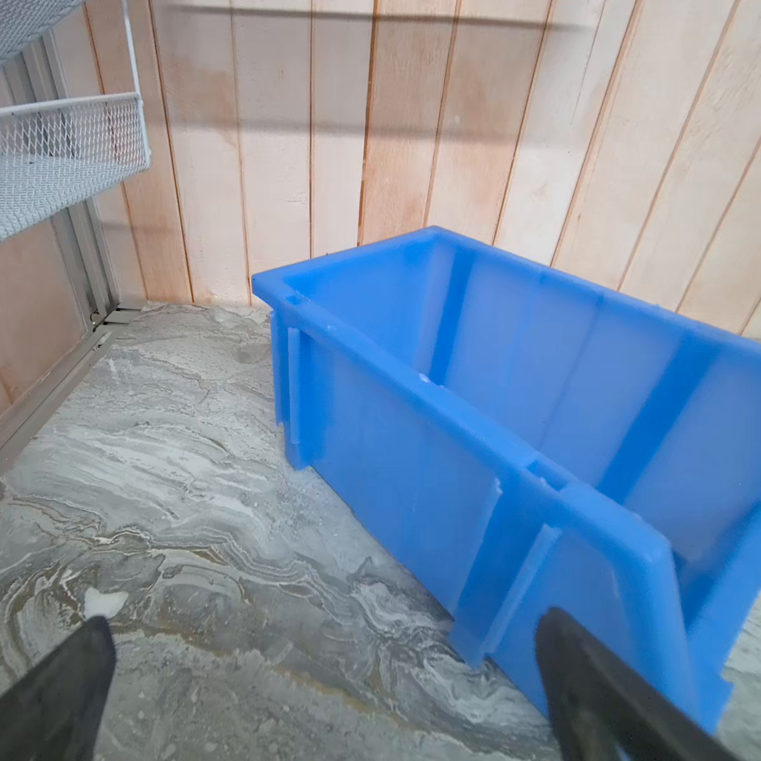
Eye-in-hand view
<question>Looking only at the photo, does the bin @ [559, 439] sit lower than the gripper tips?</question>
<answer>no</answer>
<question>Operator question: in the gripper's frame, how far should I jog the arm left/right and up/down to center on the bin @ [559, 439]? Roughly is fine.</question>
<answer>right by 15 centimetres and down by 6 centimetres</answer>
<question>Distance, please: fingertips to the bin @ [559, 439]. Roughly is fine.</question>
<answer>23 centimetres</answer>
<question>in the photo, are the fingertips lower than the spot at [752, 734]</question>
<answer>no</answer>
